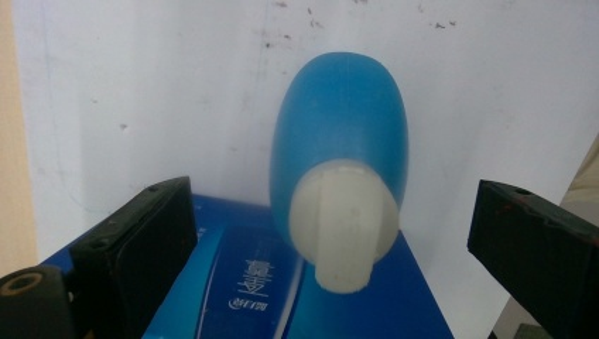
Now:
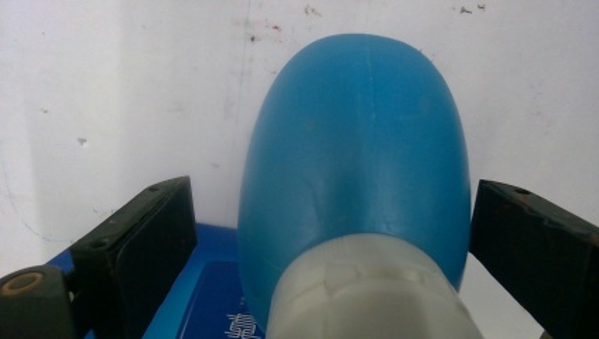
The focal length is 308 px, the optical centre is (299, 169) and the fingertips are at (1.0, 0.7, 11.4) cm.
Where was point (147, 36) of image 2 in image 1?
[182, 41]
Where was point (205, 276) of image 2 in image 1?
[226, 236]
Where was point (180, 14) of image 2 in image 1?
[209, 25]
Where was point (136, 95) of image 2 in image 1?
[170, 89]
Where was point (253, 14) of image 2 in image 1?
[269, 26]
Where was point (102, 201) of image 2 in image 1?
[137, 178]
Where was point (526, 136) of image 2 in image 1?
[491, 129]
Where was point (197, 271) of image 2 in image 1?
[219, 232]
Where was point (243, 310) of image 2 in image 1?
[258, 257]
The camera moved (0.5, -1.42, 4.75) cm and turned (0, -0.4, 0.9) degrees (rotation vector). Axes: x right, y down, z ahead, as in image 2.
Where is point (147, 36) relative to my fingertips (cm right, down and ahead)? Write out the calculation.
Match in image 1: (182, 41)
Lens distortion: small
Without the rotation = (182, 41) rotated by (0, 0.4, -0.9) degrees = (182, 43)
Disparity in x = 182 - 147 = 35 px
Pixels from centre = 182 - 299 = -117 px
Depth = (focal length * move right - pixels from centre * move ahead) / disparity = (308 * 0.5 - (-117) * 4.75) / 35 = (154 - (-555.75)) / 35 = 709.75 / 35 = 20.3 cm
Right of the camera: about -10.1 cm
Down from the camera: about -8.9 cm
Offset = (right, down, depth) - fingertips = (-10.1, -8.9, 20.3) - (1.0, 0.7, 11.4) = (-11.1, -9.6, 8.9) cm
Between the fingers? no
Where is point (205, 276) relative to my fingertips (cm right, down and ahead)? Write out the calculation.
Match in image 1: (226, 236)
Lens distortion: small
Without the rotation = (226, 236) rotated by (0, 0.4, -0.9) degrees = (229, 237)
Disparity in y = 237 - 276 = -39 px
Pixels from centre = 237 - 169 = 68 px
Depth = (focal length * move down - pixels from centre * move ahead) / disparity = (308 * (-1.42) - 68 * 4.75) / (-39) = (-437.36 - 323) / (-39) = -760.36 / (-39) = 19.5 cm
Right of the camera = (x - centre x) * depth / focal length = (205 - 299) * 19.5 / 308 = -6.0 cm
Down from the camera = (y - centre y) * depth / focal length = (276 - 169) * 19.5 / 308 = 6.8 cm
Offset = (right, down, depth) - fingertips = (-6.0, 6.8, 19.5) - (1.0, 0.7, 11.4) = (-7.0, 6.1, 8.1) cm
Between the fingers? no
